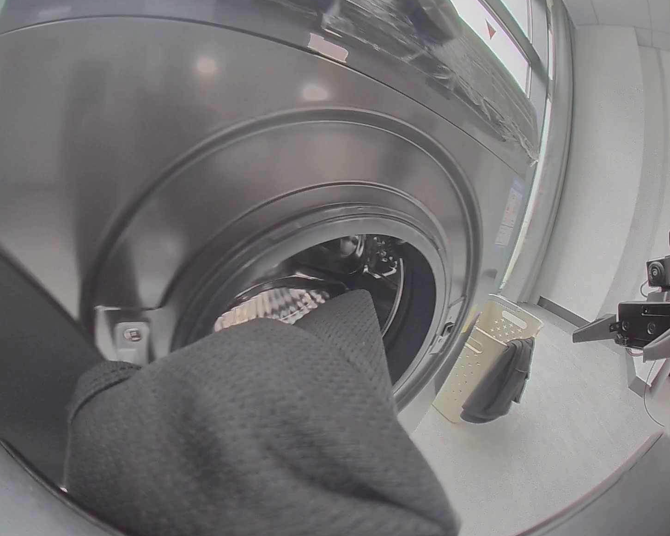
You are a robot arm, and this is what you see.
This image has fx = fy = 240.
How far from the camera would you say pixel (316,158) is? Its depth is about 0.151 m.
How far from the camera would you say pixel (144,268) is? Its depth is about 0.124 m.
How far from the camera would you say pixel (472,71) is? Its depth is about 0.175 m.
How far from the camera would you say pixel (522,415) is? Its depth is about 0.733 m.
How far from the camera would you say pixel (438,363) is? Its depth is about 0.392 m.
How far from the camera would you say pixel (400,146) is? Its depth is about 0.178 m.
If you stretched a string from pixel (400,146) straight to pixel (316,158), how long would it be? ~0.076 m
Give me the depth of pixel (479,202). Somewhere near 0.264 m.
